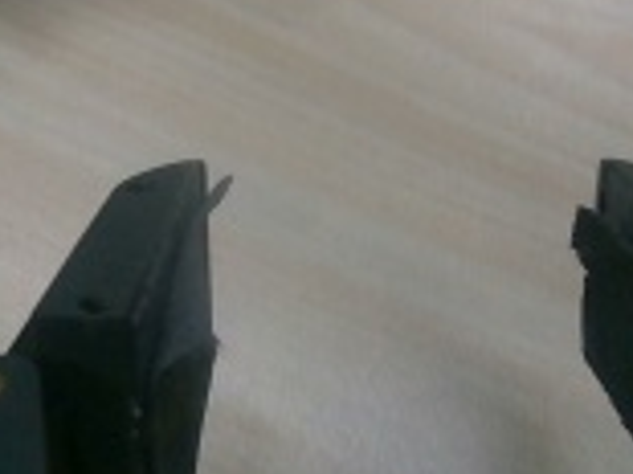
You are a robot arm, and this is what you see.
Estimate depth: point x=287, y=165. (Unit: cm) 14.8
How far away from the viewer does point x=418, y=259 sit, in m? 0.138
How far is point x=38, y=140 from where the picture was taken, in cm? 15.1
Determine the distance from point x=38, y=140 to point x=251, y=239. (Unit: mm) 42
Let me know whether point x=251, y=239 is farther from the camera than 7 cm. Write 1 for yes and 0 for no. 1
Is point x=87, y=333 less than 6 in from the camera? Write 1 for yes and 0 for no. 1
